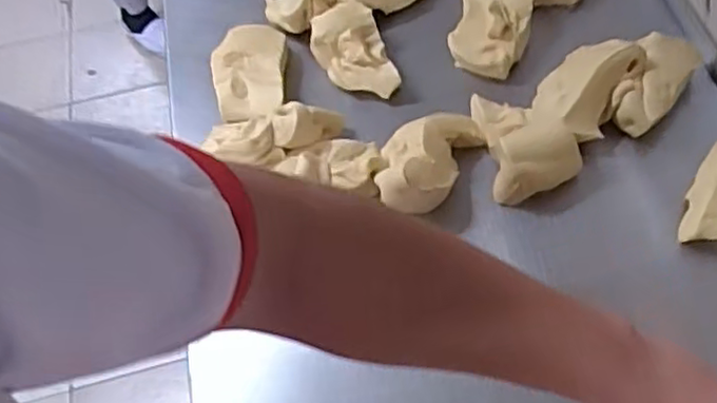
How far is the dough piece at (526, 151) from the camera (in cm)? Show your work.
Edge pixels: (472, 96), (578, 174)
Physical size ≈ 13.7 cm
Size in pixels = √((578 − 472)² + (174 − 96)²) = 132 px
Focal length ≈ 710 px
Depth = focal length × physical size / size in pixels = 710 × 13.7 / 132 = 73.7 cm
